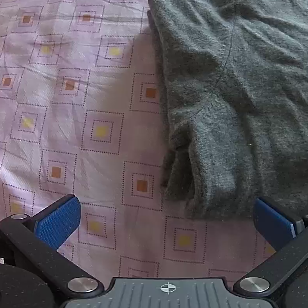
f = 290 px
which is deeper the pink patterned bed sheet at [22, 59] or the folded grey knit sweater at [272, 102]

the pink patterned bed sheet

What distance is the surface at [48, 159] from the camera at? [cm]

26.1 cm

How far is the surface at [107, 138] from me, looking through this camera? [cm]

25.6 cm

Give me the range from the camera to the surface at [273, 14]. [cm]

25.8 cm

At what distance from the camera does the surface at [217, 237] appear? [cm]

23.2 cm

